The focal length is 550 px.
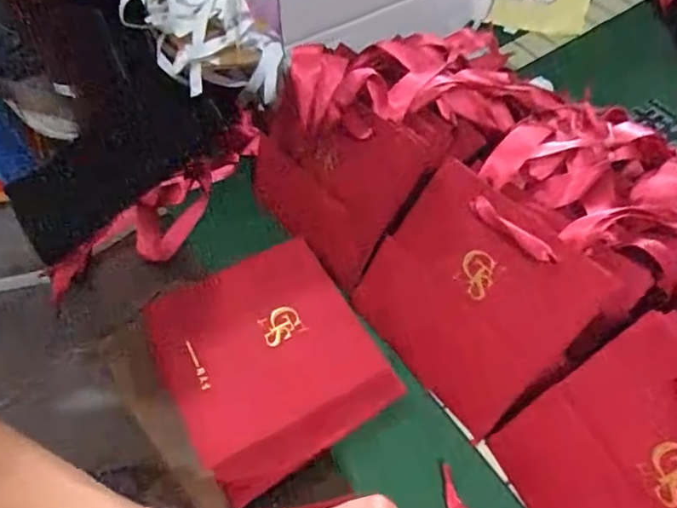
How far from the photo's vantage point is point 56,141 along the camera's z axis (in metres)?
1.03

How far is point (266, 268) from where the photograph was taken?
1.443ft

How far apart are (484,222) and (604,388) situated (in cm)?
12.4

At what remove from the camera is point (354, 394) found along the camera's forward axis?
1.226 feet

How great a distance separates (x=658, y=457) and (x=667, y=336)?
6.6 centimetres

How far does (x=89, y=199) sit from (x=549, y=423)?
100.2 centimetres

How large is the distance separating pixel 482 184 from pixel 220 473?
0.26 metres

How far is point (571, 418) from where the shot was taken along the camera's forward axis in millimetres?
333

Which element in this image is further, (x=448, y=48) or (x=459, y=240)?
(x=448, y=48)

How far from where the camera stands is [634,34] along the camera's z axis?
594 mm

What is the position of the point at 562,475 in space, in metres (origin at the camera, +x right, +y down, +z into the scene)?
(0.135, 0.133, 0.333)

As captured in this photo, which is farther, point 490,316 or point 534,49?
point 534,49

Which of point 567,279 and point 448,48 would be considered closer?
point 567,279

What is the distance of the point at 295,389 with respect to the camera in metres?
0.38

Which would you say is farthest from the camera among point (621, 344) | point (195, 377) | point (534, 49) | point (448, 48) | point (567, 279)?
point (534, 49)

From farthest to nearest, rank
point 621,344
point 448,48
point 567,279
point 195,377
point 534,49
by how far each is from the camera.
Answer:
point 534,49
point 448,48
point 195,377
point 567,279
point 621,344

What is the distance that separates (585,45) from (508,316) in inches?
14.90

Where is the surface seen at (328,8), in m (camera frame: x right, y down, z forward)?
(-0.008, -0.197, 0.442)

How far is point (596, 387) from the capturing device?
32.4 cm

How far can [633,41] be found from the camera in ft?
1.93

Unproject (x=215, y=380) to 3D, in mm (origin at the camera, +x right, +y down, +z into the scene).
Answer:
(-87, 90, 389)

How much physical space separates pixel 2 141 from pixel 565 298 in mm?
1053

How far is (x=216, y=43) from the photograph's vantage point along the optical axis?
1.397 ft
